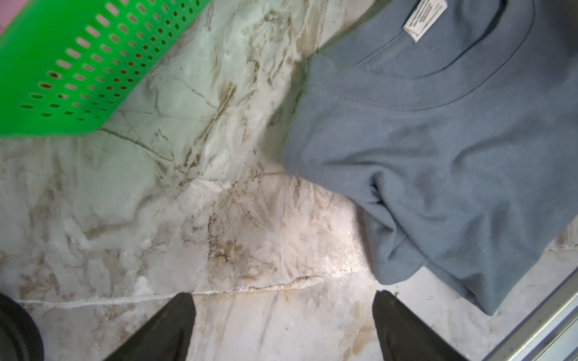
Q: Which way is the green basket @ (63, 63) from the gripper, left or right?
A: Left for the green basket @ (63, 63).
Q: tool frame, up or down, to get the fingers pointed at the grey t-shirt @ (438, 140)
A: Move up.
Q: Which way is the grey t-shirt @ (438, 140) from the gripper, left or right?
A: Right for the grey t-shirt @ (438, 140).
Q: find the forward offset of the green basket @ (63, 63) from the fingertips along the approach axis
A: 5.7cm more.
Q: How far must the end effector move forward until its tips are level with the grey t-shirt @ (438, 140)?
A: Something like 9.6cm.
